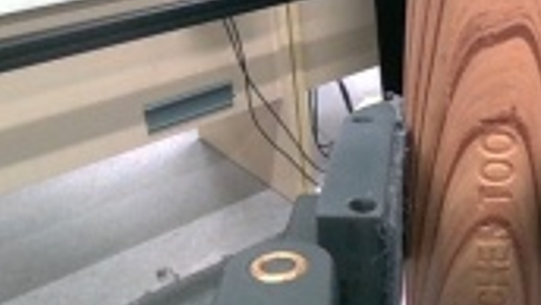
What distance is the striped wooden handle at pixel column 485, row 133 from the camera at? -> 0.09m
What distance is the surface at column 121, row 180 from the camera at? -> 2.22m
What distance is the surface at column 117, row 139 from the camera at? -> 1.61m
